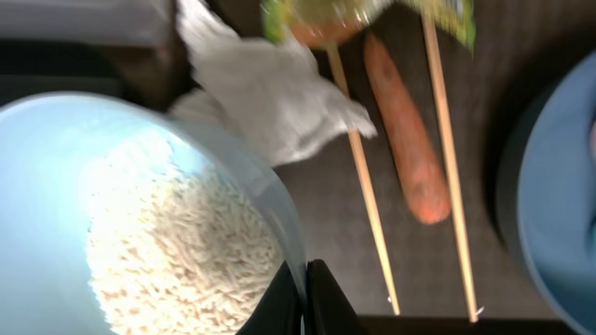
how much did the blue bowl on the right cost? can't tell from the photo
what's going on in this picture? a close-up of a dark surface with a pale blue dish holding something white and grainy, a crumpled white napkin, two thin sticks, an orange carrot-like thing and a blue bowl at the right edge.
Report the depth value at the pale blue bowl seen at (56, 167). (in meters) About 0.114 m.
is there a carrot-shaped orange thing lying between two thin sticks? yes, there is
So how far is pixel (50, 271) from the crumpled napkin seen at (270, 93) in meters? About 0.144 m.
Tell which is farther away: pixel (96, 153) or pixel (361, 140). Pixel (361, 140).
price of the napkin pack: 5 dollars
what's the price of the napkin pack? 5 dollars
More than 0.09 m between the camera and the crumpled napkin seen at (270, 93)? Yes.
